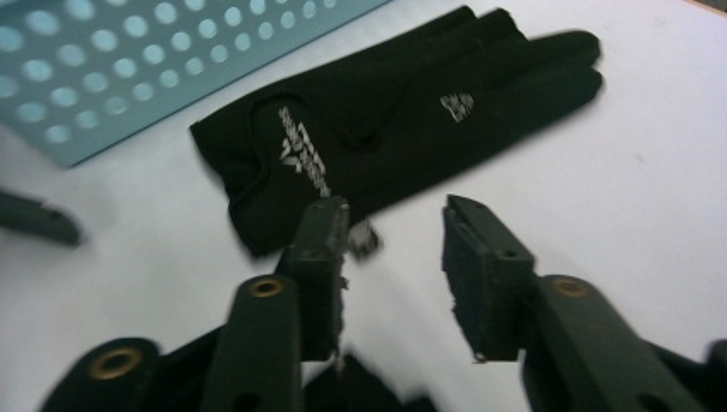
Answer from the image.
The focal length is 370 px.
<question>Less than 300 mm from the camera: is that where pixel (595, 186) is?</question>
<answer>Yes</answer>
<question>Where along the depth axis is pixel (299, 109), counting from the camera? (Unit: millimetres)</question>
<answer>193 mm</answer>
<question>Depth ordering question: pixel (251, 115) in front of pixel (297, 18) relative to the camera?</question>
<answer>Yes</answer>
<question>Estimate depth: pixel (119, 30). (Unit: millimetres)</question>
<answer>170 mm</answer>
